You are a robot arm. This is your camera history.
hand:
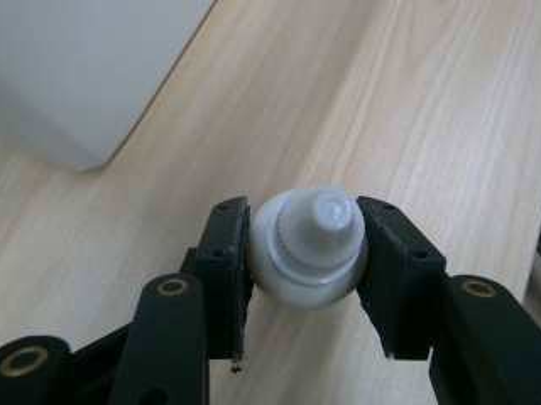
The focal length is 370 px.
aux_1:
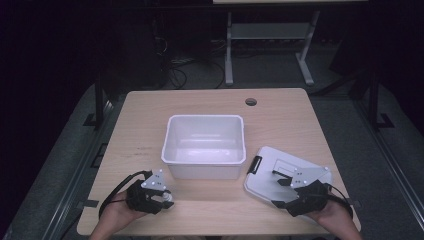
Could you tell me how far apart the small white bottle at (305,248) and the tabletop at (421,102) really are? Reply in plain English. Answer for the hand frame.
Looks like 11 cm.
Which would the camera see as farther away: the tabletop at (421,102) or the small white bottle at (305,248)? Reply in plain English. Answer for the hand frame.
That's the tabletop.
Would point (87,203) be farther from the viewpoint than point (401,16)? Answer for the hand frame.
No.
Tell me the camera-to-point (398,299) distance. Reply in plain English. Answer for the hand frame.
Point (398,299) sits about 8 cm away.
